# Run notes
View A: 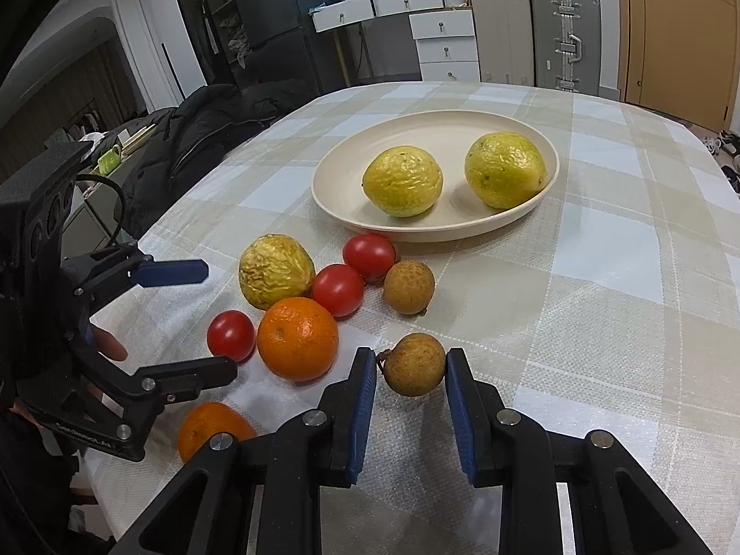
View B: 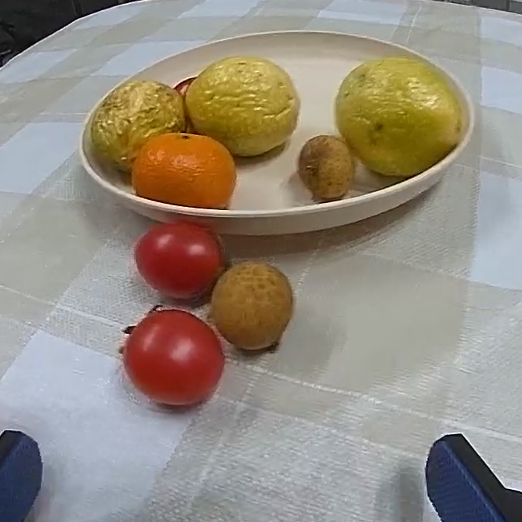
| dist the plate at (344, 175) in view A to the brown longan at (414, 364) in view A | 0.207 metres |
